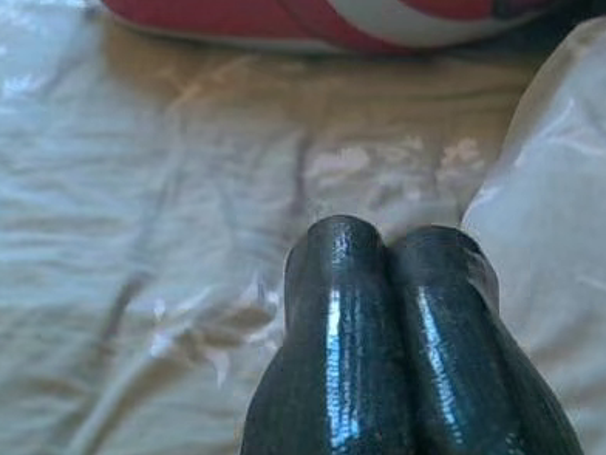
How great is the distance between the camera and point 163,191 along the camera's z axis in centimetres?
57.7

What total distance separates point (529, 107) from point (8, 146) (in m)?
0.519

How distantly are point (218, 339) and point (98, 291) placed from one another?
0.108 meters

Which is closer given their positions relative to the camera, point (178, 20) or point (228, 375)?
point (228, 375)

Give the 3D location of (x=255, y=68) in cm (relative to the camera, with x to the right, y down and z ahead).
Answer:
(-5.6, -18.8, 73.5)

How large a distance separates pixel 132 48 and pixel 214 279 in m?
0.403

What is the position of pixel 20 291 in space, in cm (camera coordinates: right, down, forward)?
(-21.6, 4.9, 48.6)

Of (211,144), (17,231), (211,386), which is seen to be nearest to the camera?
(211,386)

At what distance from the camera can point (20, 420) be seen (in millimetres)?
410

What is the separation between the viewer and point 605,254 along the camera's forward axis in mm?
371

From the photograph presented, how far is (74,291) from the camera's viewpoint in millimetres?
487

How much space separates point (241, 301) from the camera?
0.479m

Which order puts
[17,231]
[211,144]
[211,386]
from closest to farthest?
[211,386] < [17,231] < [211,144]

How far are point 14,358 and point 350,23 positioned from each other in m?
0.469

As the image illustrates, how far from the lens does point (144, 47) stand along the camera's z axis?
30.38 inches

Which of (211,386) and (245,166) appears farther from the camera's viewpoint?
(245,166)

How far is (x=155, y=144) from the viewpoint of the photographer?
24.86 inches

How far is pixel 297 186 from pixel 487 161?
19.5 centimetres

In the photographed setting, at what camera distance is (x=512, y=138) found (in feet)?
1.965

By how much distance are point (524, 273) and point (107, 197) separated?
377 millimetres

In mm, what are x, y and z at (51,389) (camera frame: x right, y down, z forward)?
(-169, 109, 427)

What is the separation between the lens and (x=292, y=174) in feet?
1.968
